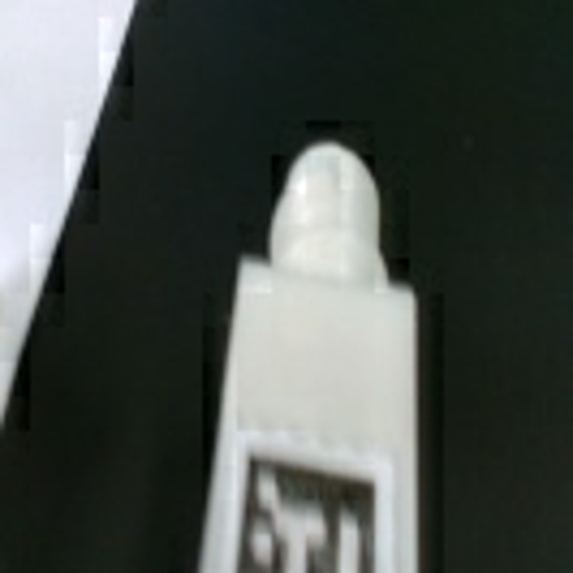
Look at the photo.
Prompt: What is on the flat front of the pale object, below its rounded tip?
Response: A dark square marker with a white pattern and a pale border is on it.

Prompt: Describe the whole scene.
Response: A blurry close view shows a white, straight-sided piece with a narrower rounded tip and a black-and-white marker on its front. Behind it is a mostly black background. A bright, pale area with a slanted edge fills the upper left side.

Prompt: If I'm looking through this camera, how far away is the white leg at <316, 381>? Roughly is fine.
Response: 4 in.

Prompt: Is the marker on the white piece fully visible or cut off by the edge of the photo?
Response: The marker is cut off by the bottom edge of the photo.

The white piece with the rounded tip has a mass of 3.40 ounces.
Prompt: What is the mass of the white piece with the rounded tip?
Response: The white piece with the rounded tip has a mass of 3.40 ounces.

